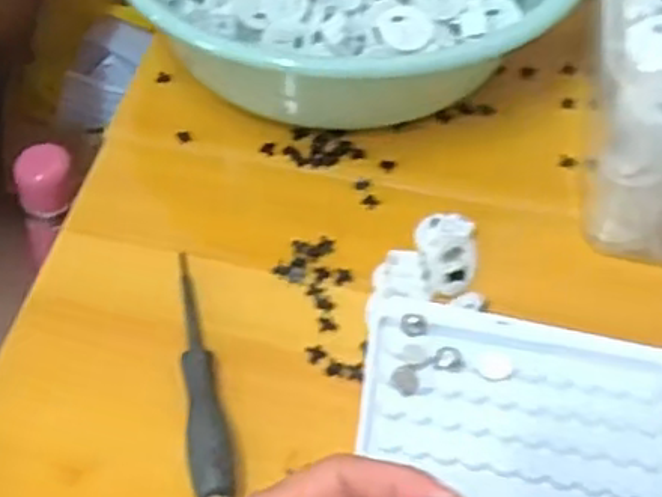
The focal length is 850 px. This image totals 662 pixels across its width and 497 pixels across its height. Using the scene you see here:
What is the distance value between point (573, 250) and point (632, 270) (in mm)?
31

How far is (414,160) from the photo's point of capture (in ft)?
1.782

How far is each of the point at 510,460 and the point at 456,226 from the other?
5.77 inches

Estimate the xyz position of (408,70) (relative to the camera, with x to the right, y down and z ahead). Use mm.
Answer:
(43, -108, 523)

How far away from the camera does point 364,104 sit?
21.14 inches

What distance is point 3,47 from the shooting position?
3.429 ft

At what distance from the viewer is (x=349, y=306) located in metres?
0.478

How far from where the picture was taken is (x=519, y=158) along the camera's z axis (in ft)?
1.803

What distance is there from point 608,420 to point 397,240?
0.496 feet

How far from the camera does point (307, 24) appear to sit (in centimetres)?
54.1

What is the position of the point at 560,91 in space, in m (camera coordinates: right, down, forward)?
(0.140, -0.103, 0.575)

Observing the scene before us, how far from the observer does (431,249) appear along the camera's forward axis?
1.590ft

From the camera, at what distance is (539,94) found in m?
0.575

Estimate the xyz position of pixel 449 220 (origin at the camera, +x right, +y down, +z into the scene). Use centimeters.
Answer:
(6.1, -1.8, 50.1)

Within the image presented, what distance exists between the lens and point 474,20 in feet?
1.772
